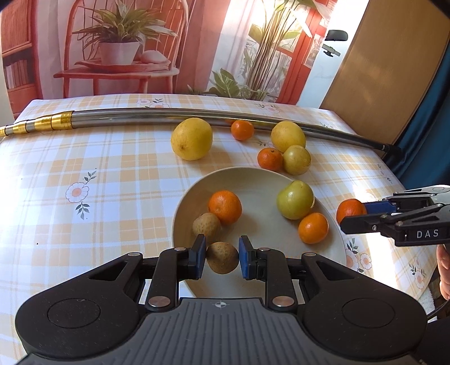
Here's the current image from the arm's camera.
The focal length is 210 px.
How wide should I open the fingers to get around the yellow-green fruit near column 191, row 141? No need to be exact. My estimate is 5 cm.
